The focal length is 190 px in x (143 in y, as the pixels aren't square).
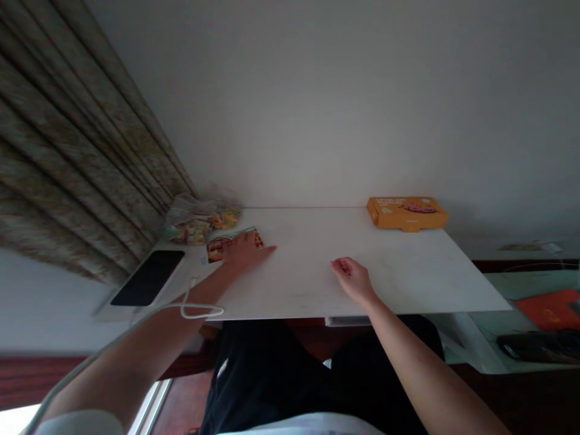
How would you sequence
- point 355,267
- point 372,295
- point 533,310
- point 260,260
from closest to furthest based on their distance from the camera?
point 372,295, point 355,267, point 260,260, point 533,310

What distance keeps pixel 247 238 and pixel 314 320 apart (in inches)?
31.83

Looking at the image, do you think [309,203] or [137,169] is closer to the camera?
[137,169]

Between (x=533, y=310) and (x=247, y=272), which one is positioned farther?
(x=533, y=310)

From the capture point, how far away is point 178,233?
57.9cm

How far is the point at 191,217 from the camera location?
1.881ft

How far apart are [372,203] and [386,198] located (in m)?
0.061

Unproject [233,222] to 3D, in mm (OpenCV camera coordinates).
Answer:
(-180, 24, 644)

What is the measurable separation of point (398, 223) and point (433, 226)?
12.0 cm

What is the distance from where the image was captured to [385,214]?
1.882 ft

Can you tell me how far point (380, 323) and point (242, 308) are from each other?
0.271 m

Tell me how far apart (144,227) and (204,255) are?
0.618ft

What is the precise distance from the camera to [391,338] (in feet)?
1.034

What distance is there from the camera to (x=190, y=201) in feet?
1.874

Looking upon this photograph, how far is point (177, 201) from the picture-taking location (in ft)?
1.857

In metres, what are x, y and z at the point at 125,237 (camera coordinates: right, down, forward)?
(-0.372, 0.060, 0.477)

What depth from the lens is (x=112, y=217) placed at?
42.7cm

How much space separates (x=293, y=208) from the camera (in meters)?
0.780

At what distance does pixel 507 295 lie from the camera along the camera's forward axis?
0.619 metres

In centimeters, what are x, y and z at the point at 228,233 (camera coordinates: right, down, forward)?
(-19.0, 6.6, 62.4)

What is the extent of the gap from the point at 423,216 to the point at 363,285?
38.7 cm

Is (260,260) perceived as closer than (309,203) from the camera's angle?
Yes

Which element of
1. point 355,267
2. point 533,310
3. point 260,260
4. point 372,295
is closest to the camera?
point 372,295
